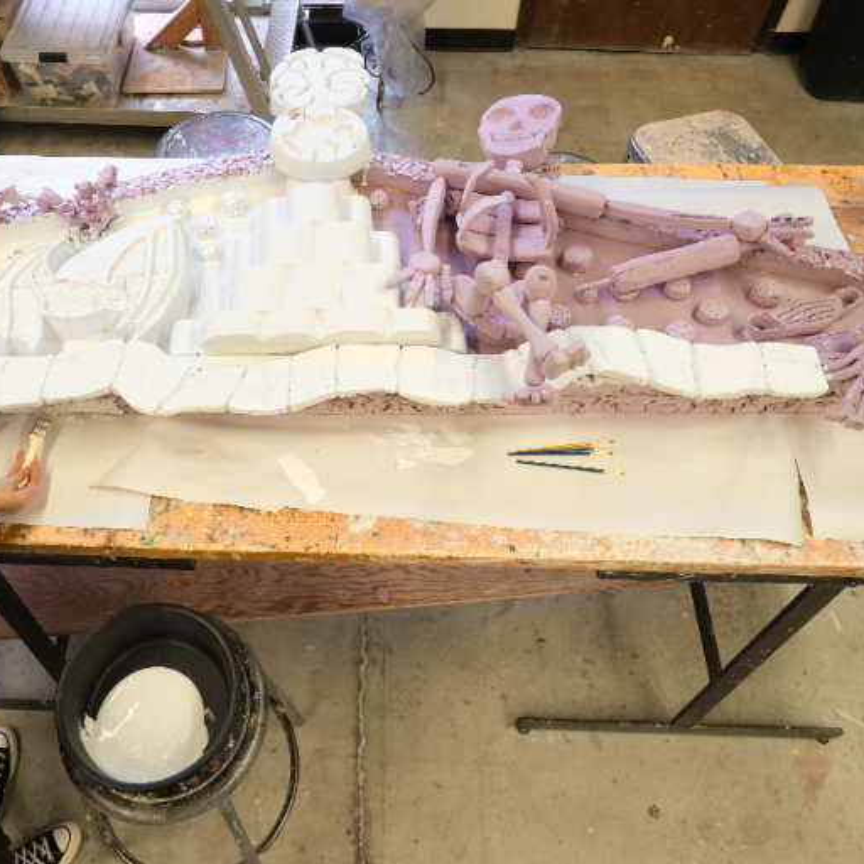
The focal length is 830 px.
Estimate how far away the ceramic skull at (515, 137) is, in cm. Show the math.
Endpoints: (477, 132), (558, 132)
Real size ≈ 20.5 cm
Size in the image = 558 - 477 = 81 px
Depth = focal length × real size / size in the image = 830 × 20.5 / 81 = 210.1 cm
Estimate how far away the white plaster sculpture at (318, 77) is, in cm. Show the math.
Endpoints: (268, 82), (369, 80)
Real size ≈ 27.8 cm
Size in the image = √((369 - 268)² + (82 - 80)²) = 101 px
Depth = focal length × real size / size in the image = 830 × 27.8 / 101 = 228.5 cm
